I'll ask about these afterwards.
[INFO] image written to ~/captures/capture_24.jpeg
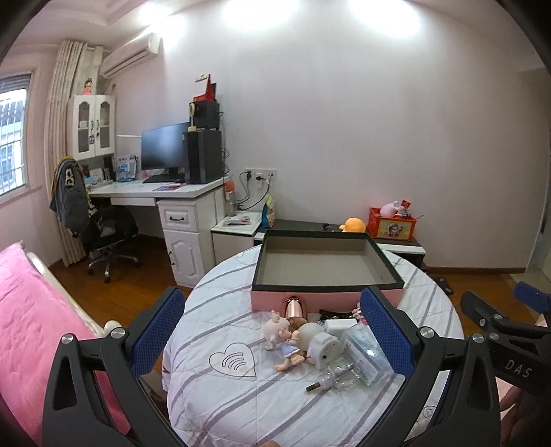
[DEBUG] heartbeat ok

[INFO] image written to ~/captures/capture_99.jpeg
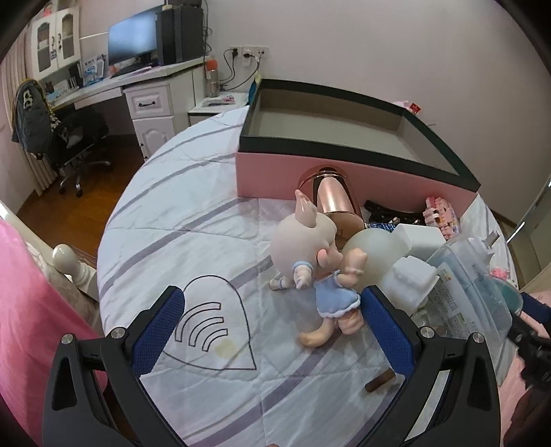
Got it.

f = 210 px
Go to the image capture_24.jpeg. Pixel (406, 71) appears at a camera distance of 1.05 m.
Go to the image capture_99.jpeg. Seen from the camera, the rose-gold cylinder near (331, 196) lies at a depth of 0.14 m.
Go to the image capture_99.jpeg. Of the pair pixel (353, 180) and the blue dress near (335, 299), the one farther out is pixel (353, 180).
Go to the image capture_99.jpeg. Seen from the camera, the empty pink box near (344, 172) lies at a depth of 0.16 m.
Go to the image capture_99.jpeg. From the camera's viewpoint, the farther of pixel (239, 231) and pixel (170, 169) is pixel (170, 169).
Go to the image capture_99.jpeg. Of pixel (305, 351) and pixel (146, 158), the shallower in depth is pixel (305, 351).
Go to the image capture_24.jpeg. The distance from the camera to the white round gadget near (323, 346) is 0.23 m.
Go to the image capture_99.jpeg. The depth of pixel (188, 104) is 0.99 m.
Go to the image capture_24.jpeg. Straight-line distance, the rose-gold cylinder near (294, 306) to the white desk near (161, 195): 1.20 m.
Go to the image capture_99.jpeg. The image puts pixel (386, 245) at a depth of 0.11 m.
